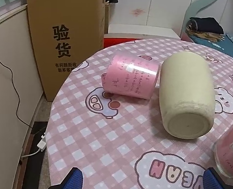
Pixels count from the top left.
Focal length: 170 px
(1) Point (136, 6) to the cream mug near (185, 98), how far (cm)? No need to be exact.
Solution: Around 156 centimetres, point to point.
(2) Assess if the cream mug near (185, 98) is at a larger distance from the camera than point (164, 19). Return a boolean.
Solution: False
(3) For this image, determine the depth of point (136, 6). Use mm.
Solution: About 1462 millimetres from the camera.
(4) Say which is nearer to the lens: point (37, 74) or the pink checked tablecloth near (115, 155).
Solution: The pink checked tablecloth near (115, 155) is closest.
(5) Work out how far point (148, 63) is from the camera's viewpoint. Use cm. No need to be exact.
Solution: Maybe 23 centimetres.
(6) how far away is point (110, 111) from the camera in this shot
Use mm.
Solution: Around 234 millimetres.
